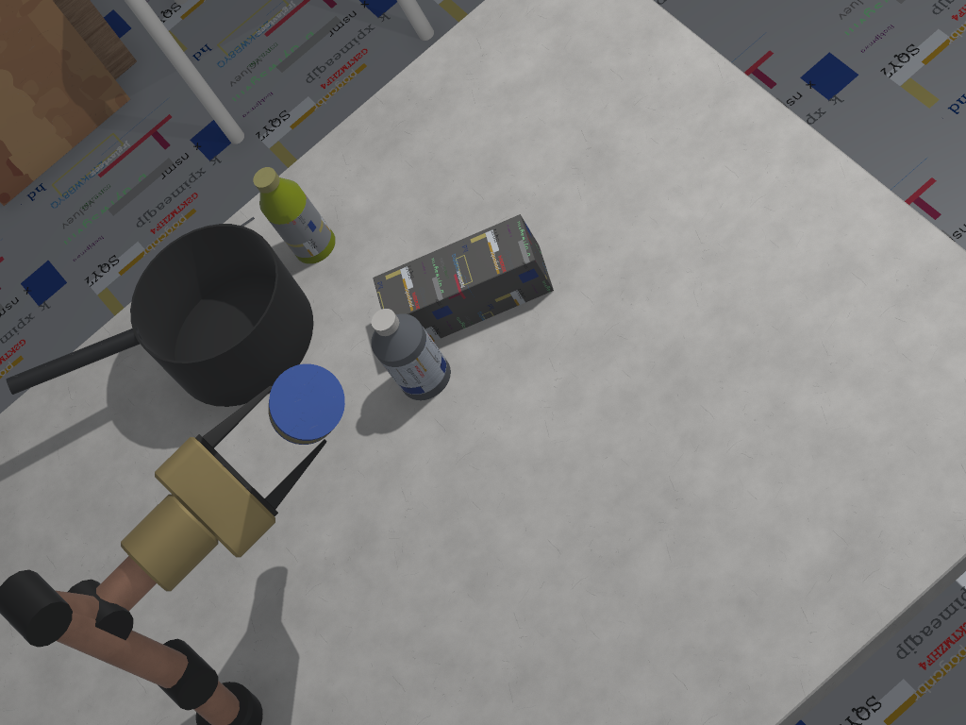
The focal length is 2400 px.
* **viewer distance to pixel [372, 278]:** 301cm.
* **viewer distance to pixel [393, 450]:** 287cm.
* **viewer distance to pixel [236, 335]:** 304cm.
